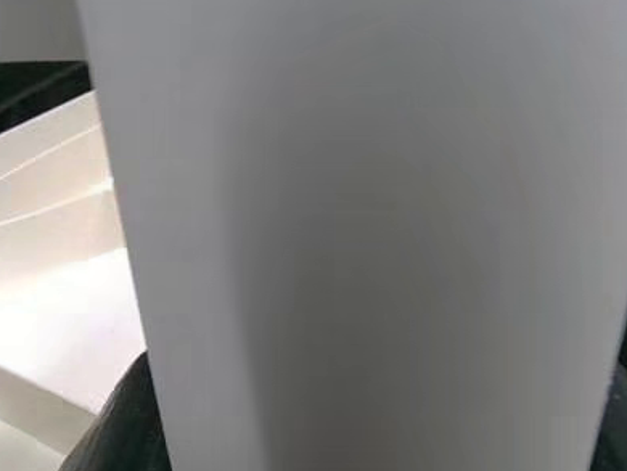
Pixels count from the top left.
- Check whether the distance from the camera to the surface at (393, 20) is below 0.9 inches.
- No
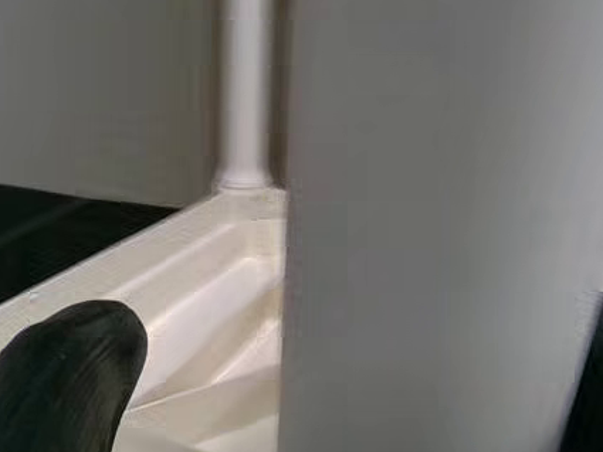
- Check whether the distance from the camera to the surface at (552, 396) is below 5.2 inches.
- Yes
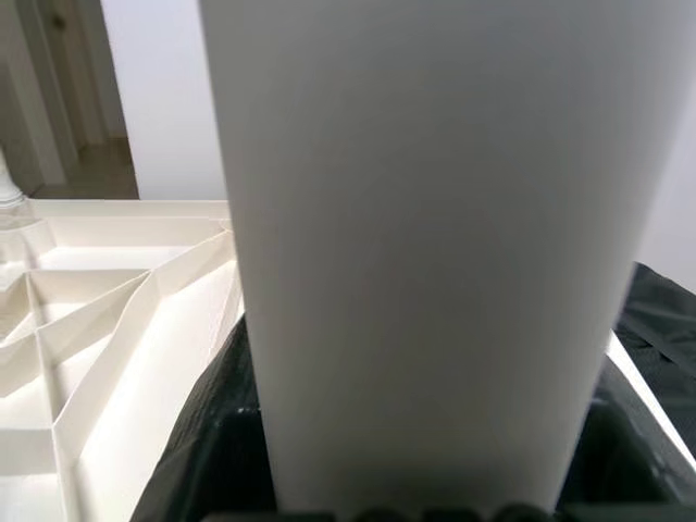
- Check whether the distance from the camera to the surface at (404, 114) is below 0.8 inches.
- No
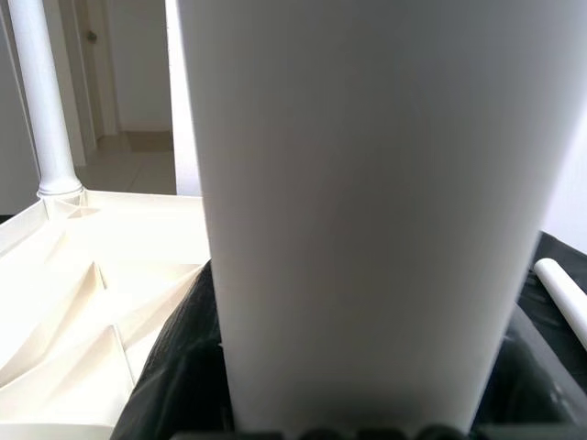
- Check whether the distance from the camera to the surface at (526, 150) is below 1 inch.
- No
